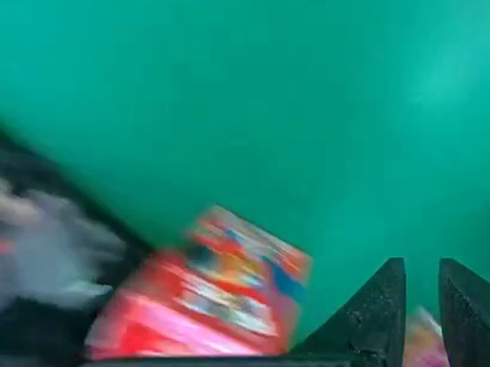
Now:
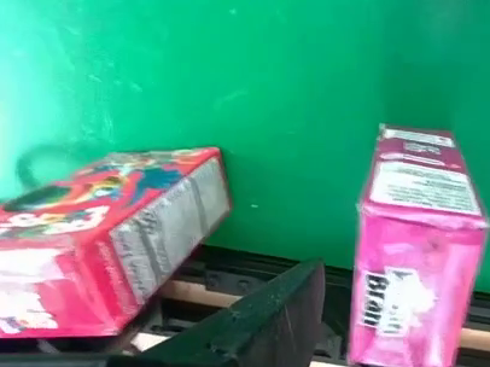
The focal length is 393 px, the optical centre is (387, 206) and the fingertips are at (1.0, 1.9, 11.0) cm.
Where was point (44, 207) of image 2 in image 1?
[212, 275]
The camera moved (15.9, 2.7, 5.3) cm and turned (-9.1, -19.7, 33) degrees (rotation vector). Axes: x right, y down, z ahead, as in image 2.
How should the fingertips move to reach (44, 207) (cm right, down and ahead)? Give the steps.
In image 1: (212, 275)
Lens distortion: small
Without the rotation = (212, 275) rotated by (9.1, 19.7, -33) degrees = (395, 252)
Disparity in x = 395 - 44 = 351 px
Pixels from centre = 395 - 387 = 8 px
Depth = (focal length * move right - pixels from centre * move ahead) / disparity = (393 * 15.9 - 8 * 5.3) / 351 = (6248.7 - 42.4) / 351 = 6206.3 / 351 = 17.7 cm
Right of the camera ≈ -15.7 cm
Down from the camera ≈ 0.0 cm
From the fingertips = (right, down, depth) - fingertips = (-15.7, 0.0, 17.7) - (1.0, 1.9, 11.0) = (-16.7, -1.9, 6.7) cm
Between the fingers? no
